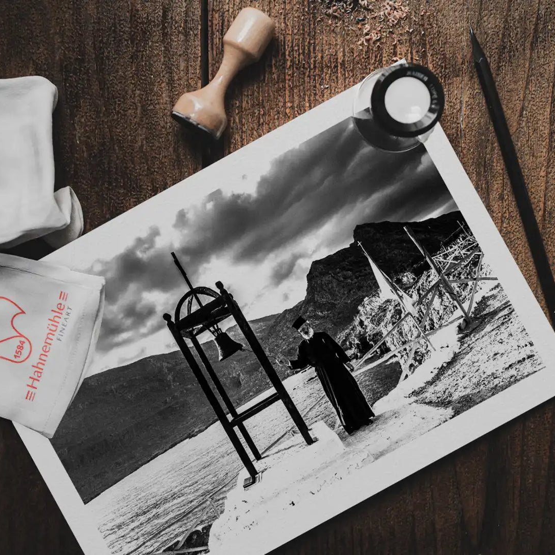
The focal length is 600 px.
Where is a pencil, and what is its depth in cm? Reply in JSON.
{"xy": [518, 191], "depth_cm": 32.6}
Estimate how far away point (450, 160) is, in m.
0.33
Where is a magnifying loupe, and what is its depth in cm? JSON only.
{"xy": [397, 106], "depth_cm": 29.1}
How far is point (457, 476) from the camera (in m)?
0.33
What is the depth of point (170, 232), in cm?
33.0
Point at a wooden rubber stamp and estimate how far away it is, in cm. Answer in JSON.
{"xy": [233, 61], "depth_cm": 31.8}
